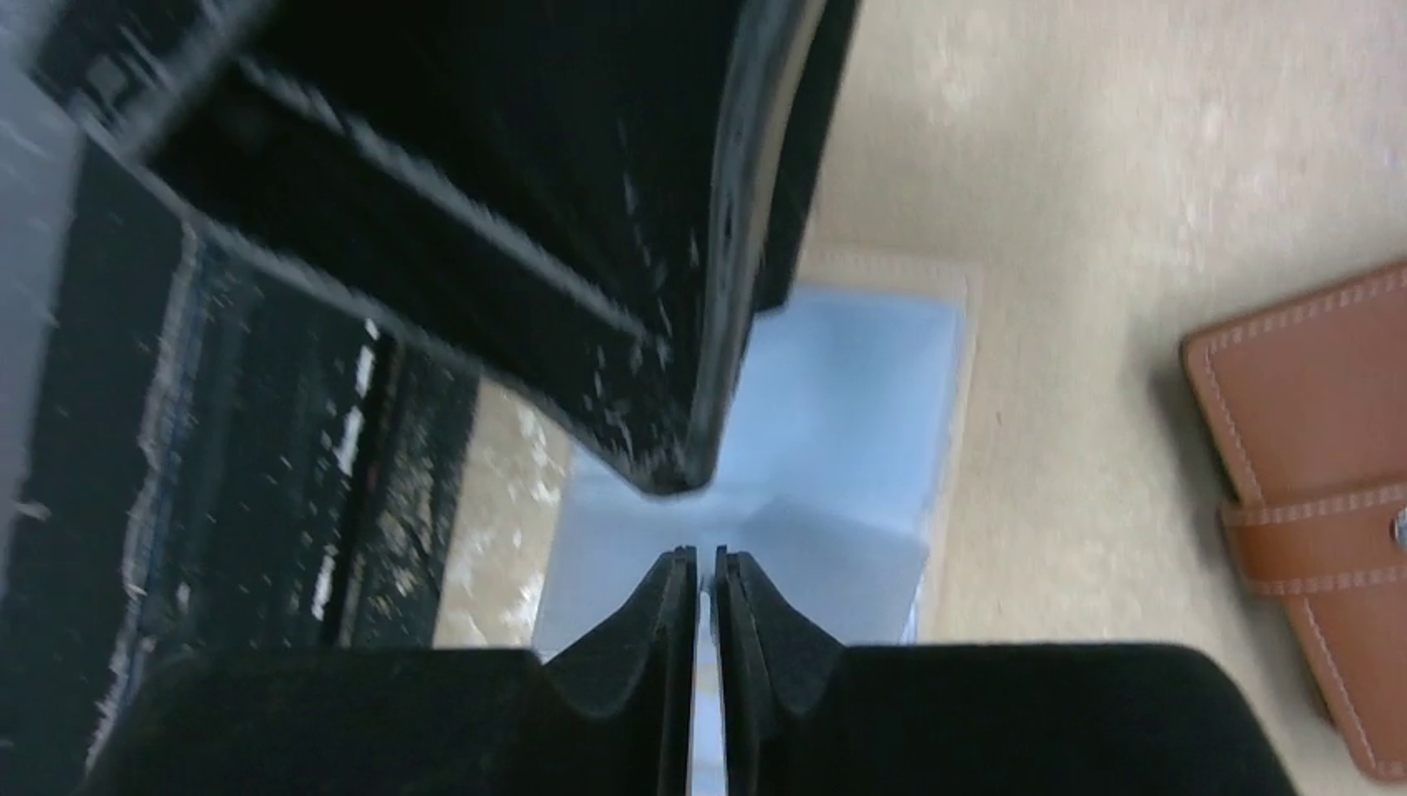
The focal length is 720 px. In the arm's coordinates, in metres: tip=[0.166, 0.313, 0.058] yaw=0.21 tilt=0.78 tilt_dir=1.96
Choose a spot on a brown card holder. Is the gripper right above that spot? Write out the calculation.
Brown card holder: at (1296, 372)
Where the gripper would land: (738, 497)
Error right in the picture ≈ 0.124 m
Error up in the picture ≈ 0.034 m
Picture right, in the arm's axes = (cos(yaw), sin(yaw)) = (cos(0.21), sin(0.21)) = (0.978, 0.208)
Picture up, in the arm's axes = (-sin(yaw), cos(yaw)) = (-0.208, 0.978)
Move = error right * picture right + error up * picture up = 0.124 * (0.978, 0.208) + 0.034 * (-0.208, 0.978) = (0.114, 0.059) m
Goal = tip + move = (0.166, 0.313) + (0.114, 0.059) = (0.280, 0.372) m
Distance to move = sqrt(0.114^2 + 0.059^2) = 0.128 m
Lined up (within 0.02 m)? 0.128 >= 0.02, so no
